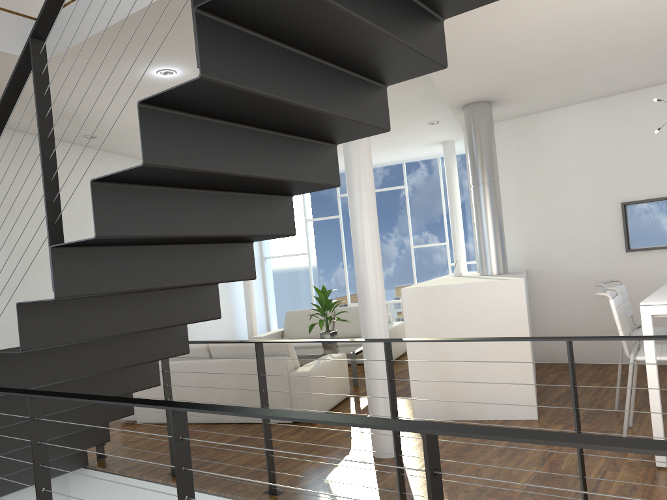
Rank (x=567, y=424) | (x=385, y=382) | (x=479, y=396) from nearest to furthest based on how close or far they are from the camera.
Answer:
(x=385, y=382) → (x=567, y=424) → (x=479, y=396)

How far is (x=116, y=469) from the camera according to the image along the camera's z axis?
325 cm

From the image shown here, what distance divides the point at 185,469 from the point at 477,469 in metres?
1.73

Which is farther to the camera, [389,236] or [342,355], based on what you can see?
[389,236]

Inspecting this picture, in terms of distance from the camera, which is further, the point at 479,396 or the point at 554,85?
the point at 554,85

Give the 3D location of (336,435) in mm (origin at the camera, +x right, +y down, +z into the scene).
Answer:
(18, 1035, 3498)

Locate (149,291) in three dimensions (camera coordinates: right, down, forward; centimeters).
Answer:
(-76, 11, 238)

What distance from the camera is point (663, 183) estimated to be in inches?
179

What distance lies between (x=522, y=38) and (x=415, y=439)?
92.3 inches

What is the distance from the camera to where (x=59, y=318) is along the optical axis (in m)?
2.06

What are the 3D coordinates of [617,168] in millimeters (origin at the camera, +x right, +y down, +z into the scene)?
(2326, -792, 4723)

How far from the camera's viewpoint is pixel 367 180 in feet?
9.92

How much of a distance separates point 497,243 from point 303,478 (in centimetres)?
249

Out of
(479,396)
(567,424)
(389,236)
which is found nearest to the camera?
(567,424)

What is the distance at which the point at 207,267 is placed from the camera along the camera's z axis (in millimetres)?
2324

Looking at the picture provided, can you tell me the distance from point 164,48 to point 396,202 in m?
5.16

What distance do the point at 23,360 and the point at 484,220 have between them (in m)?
3.38

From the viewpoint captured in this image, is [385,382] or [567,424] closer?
[385,382]

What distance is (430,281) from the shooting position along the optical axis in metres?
4.39

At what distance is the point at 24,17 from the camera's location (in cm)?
336

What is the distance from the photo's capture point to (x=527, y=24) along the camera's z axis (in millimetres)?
3057

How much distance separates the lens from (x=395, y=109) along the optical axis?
525 cm

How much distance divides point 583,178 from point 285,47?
393 cm
